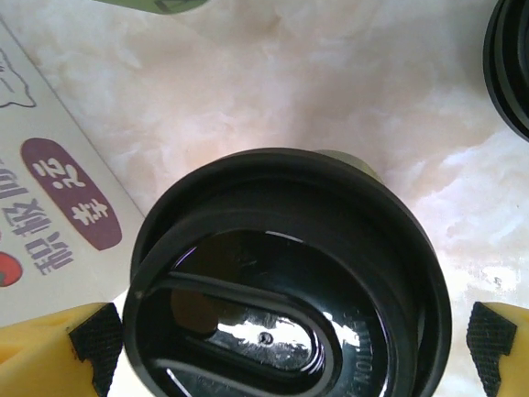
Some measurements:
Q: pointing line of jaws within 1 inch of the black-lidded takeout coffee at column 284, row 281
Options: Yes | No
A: Yes
